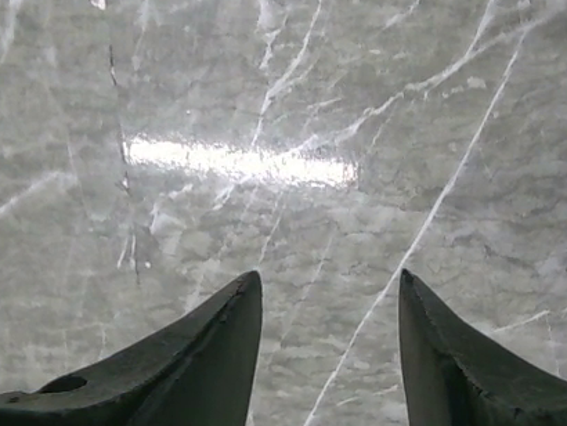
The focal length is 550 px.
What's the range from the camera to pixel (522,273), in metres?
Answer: approximately 0.285 m
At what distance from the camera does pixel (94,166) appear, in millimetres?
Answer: approximately 346 mm
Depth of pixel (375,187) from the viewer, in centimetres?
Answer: approximately 29.3 cm
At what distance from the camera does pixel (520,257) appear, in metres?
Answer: approximately 0.282 m
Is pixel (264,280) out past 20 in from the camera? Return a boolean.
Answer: false
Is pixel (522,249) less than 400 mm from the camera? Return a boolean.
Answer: true
